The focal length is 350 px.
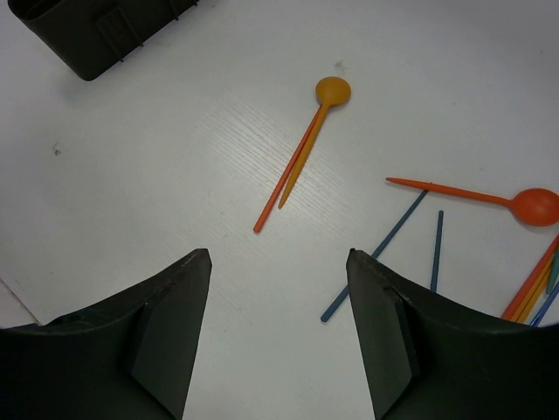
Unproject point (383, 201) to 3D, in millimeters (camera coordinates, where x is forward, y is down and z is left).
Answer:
(367, -7, -114)

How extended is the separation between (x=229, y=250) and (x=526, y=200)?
0.309 metres

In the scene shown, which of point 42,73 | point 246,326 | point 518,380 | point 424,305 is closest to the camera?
point 518,380

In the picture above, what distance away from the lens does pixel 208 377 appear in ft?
1.080

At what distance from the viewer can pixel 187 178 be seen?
38.8 centimetres

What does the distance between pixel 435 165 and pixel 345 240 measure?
131 mm

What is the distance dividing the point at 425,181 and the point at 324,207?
0.114 meters

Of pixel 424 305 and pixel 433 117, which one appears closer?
pixel 424 305

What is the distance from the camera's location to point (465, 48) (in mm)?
414

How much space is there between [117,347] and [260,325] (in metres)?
0.286

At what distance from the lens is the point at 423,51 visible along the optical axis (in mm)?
417

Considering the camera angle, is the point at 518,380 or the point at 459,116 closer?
the point at 518,380

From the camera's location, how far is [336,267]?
351mm

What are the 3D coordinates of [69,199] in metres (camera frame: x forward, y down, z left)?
(0.390, -0.011, 0.236)

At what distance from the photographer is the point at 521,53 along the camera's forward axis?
408 mm

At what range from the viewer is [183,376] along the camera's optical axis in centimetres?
11.2

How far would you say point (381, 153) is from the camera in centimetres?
38.2
